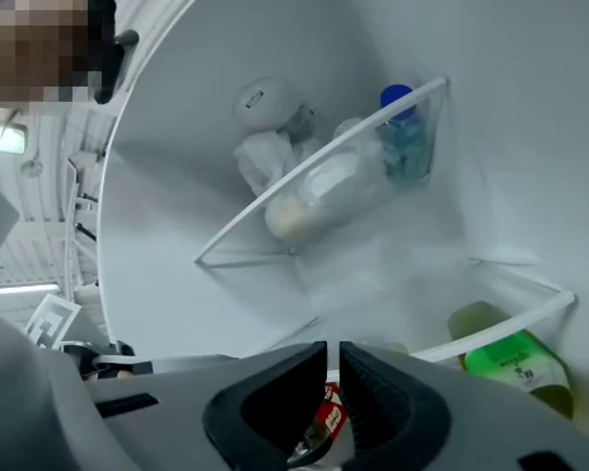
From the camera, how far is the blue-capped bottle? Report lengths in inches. The camera is 8.1 inches from the blue-capped bottle.
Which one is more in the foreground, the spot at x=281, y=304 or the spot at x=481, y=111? Pretty sure it's the spot at x=481, y=111.
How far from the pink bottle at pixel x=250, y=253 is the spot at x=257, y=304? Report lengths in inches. I don't see a pink bottle.
